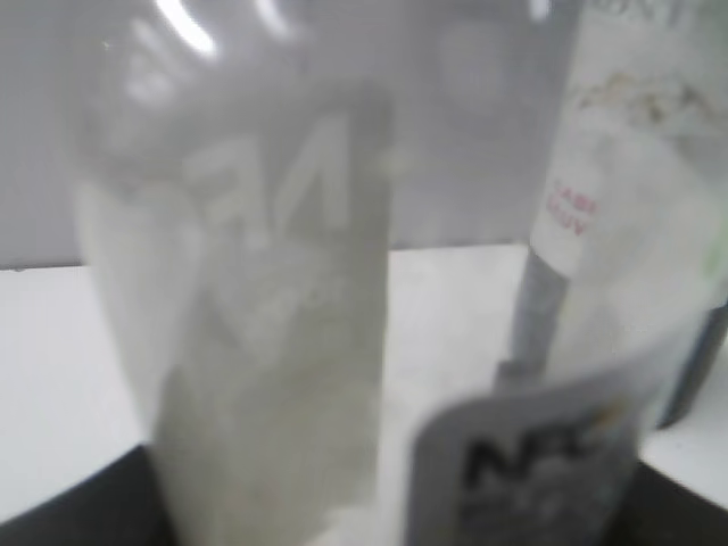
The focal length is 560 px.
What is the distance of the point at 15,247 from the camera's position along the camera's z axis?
259 millimetres

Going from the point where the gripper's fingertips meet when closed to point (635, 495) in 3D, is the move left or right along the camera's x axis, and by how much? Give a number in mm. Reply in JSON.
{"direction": "right", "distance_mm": 32}

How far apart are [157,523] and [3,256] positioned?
0.242 m

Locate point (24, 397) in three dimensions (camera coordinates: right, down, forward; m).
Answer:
(-0.112, 0.046, 0.184)

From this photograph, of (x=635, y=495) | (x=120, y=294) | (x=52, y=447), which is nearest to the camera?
(x=635, y=495)

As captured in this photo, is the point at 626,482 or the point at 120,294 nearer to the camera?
the point at 626,482

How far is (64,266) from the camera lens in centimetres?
25.9

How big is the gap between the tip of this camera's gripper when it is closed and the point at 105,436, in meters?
0.099

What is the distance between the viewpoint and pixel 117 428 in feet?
0.571

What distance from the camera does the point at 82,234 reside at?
0.878 ft

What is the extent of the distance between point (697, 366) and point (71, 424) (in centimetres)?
19.0

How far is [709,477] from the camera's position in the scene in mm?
161

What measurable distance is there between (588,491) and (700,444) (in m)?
0.124

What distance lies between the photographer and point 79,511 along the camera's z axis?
67 mm

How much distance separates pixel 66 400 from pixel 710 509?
0.181 metres

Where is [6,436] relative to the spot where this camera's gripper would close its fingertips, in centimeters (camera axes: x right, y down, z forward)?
(-11.2, 2.2, 5.1)

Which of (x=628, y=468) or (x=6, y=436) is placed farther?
(x=6, y=436)

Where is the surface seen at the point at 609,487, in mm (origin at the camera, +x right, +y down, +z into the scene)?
(32, 30, 74)

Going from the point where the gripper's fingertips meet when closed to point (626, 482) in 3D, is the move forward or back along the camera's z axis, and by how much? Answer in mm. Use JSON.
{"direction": "back", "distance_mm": 45}

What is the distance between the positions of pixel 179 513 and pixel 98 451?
0.114 metres

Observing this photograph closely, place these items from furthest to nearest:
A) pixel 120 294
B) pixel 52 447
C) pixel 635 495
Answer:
pixel 120 294, pixel 52 447, pixel 635 495

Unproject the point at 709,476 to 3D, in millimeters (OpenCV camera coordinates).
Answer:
(98, 63, 162)

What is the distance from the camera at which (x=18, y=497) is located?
0.153 metres

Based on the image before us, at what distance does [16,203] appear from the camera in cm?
25.6

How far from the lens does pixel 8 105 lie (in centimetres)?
23.8

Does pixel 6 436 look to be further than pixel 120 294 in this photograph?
No

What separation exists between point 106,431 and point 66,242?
12.9cm
